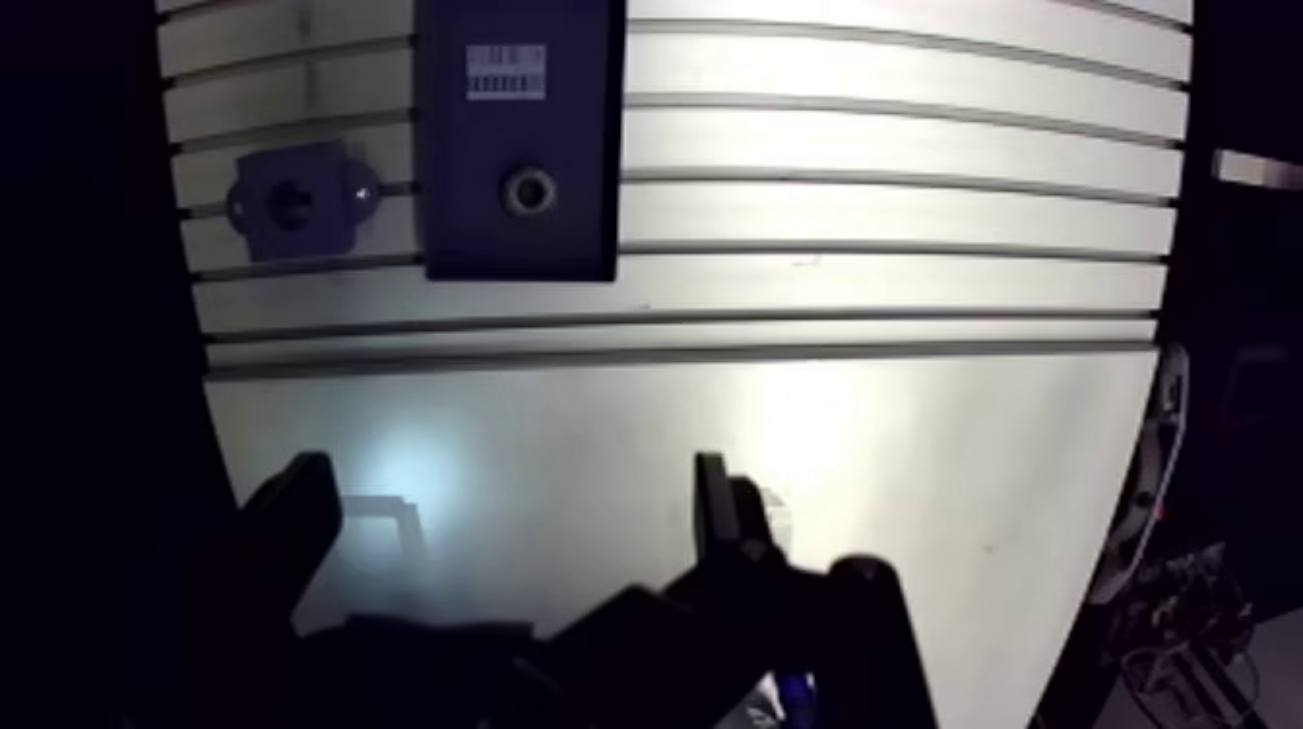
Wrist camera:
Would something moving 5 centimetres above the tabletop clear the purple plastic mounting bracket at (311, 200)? Yep.
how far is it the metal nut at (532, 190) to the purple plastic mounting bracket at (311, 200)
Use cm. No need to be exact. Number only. 15
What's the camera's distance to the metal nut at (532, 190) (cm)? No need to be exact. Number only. 47
